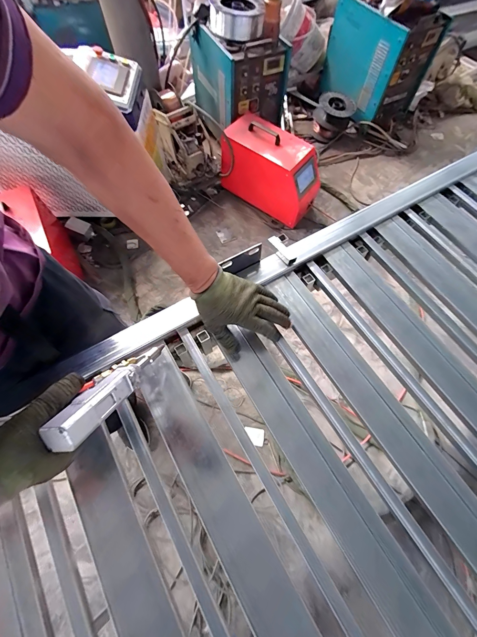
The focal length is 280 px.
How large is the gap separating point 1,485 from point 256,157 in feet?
5.431

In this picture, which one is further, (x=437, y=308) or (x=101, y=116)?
(x=437, y=308)

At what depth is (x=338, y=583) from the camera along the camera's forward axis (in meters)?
0.414

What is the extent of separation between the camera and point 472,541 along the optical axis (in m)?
0.438

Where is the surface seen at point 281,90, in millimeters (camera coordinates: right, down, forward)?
(256, -1362, 1686)

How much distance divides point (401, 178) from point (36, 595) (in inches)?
100.77

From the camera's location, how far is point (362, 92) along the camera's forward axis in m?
1.961

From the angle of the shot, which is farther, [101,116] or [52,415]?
[52,415]

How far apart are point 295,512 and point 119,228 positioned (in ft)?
5.518

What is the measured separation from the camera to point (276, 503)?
0.451 meters

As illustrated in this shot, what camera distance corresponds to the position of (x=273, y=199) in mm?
1631

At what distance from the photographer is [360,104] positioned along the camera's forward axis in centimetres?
200.6

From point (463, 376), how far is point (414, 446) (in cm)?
19.9

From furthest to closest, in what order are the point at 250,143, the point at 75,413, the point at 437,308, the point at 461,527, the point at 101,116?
the point at 250,143, the point at 437,308, the point at 461,527, the point at 75,413, the point at 101,116

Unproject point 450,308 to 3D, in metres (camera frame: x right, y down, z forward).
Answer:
(0.463, -0.021, 0.616)

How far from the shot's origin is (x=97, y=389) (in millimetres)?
373

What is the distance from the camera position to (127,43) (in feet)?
4.672

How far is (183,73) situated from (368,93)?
1311 millimetres

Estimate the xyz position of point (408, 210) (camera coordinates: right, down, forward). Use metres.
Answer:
(0.438, -0.279, 0.727)

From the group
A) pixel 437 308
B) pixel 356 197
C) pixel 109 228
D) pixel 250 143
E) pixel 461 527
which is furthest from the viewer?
pixel 356 197

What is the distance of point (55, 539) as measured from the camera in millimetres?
429

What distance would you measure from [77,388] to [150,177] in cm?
28.6

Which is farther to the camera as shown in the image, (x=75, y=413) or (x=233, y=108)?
(x=233, y=108)
